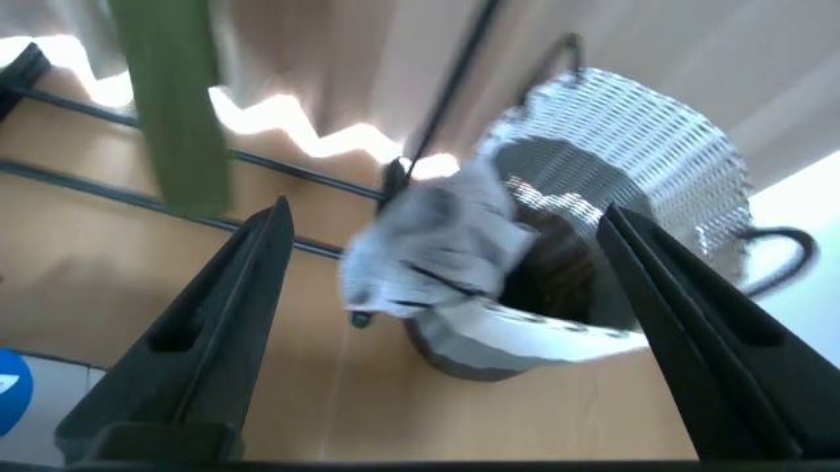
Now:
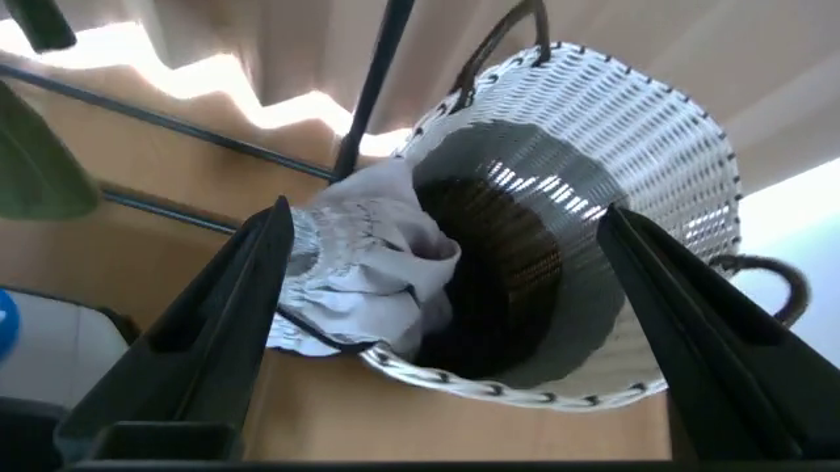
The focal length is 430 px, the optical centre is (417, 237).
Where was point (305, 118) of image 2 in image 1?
[351, 149]
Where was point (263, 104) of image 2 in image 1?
[319, 135]
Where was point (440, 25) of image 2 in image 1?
[478, 61]
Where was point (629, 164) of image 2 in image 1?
[648, 169]
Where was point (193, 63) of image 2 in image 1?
[258, 103]
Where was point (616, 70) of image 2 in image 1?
[634, 88]
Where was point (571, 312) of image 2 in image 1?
[607, 303]
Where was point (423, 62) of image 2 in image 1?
[461, 93]
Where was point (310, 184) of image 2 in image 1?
[362, 203]
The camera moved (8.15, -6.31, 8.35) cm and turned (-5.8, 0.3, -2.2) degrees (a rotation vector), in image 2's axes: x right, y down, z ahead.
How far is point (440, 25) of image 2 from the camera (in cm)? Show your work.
Match in image 1: (478, 61)
Lens distortion: small
With the camera's turn undone = (478, 61) rotated by (5.8, -0.3, 2.2) degrees = (486, 11)
Parallax in x = 486 - 440 = 46 px
Pixels from centre = 486 - 417 = 69 px
Depth = (focal length · move right - pixels from centre · move ahead) / parallax = (430 · 8.15 - 69 · 8.35) / 46 = (3504.5 - 576.15) / 46 = 2928.35 / 46 = 63.7 cm
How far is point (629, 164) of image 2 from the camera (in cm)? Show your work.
Match in image 1: (648, 169)
Lens distortion: small
With the camera's turn undone = (648, 169) rotated by (5.8, -0.3, 2.2) degrees = (653, 133)
Parallax in y = 133 - 164 = -31 px
Pixels from centre = 133 - 237 = -104 px
Depth = (focal length · move down - pixels from centre · move ahead) / parallax = (430 · (-6.31) - (-104) · 8.35) / (-31) = (-2713.3 - (-868.4)) / (-31) = -1844.9 / (-31) = 59.5 cm
